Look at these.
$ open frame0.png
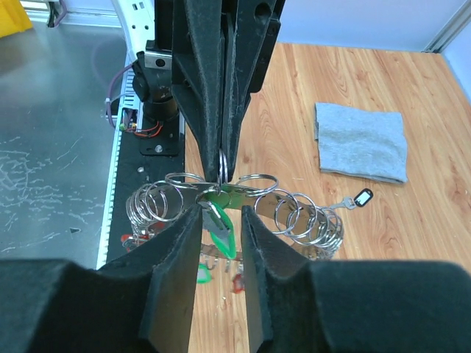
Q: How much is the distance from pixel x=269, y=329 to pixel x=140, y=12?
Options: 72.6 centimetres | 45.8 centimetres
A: 45.8 centimetres
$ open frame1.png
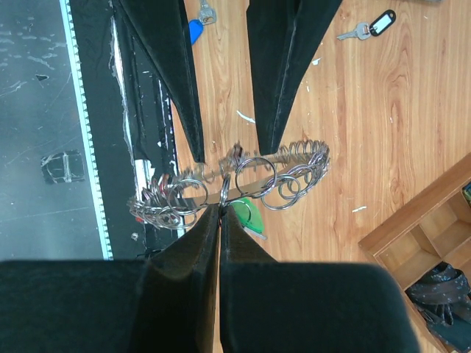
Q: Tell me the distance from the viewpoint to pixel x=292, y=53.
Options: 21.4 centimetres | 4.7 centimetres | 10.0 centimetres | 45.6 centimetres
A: 10.0 centimetres
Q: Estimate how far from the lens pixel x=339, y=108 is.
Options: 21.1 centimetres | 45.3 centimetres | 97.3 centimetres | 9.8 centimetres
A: 45.3 centimetres
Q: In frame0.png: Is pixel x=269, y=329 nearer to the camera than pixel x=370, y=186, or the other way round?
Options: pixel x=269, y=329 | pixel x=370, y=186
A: pixel x=269, y=329
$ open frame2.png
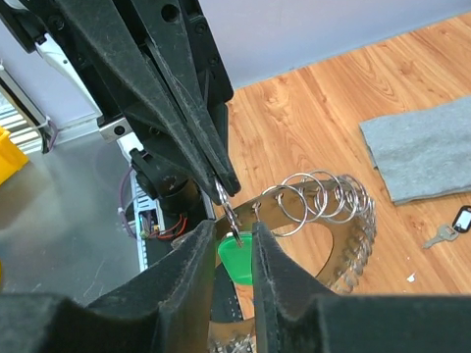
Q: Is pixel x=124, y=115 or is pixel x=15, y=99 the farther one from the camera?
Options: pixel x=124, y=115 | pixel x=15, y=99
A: pixel x=15, y=99
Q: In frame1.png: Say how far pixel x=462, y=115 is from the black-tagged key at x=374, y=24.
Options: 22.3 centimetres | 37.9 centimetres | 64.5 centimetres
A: 22.3 centimetres
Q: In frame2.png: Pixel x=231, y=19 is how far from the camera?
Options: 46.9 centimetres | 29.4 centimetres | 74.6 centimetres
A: 74.6 centimetres
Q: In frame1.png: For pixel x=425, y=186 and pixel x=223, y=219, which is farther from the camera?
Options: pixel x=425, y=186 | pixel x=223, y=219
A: pixel x=425, y=186
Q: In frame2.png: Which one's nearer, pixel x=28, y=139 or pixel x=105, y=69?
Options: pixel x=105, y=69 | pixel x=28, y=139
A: pixel x=105, y=69
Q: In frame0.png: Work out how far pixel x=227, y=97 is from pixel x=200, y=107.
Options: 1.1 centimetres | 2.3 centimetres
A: 2.3 centimetres
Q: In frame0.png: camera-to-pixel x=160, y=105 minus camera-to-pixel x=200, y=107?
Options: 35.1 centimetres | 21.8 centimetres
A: 35.1 centimetres
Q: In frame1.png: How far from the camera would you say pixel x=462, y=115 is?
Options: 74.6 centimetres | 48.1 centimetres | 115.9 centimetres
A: 48.1 centimetres
